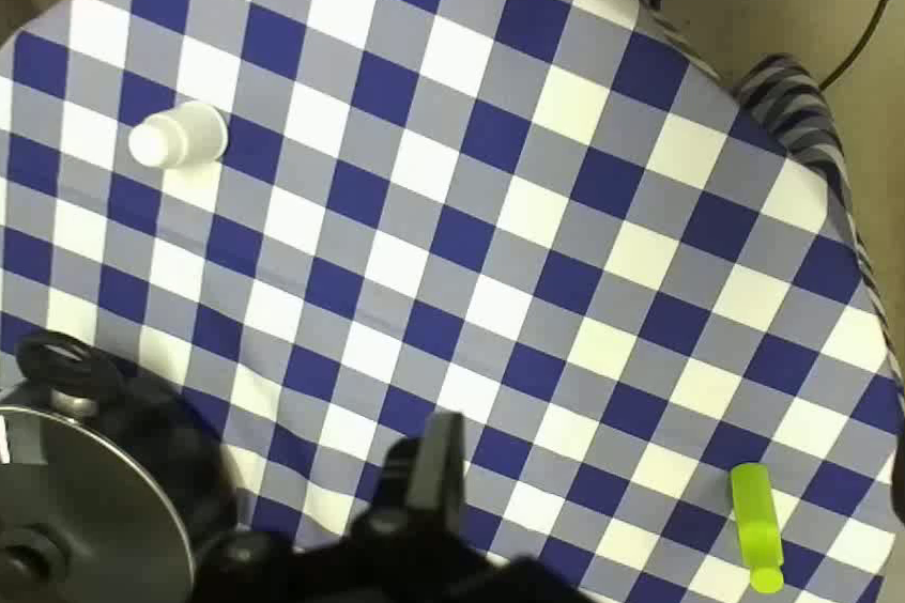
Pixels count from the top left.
Sliding the pot handle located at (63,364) over to the lid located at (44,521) would move it in the image in this vertical direction: down.
In order to be centred horizontally, the pot handle would have to be shifted to the right.
With the camera unmoved, the horizontal direction the lid must move in to be centred is right.
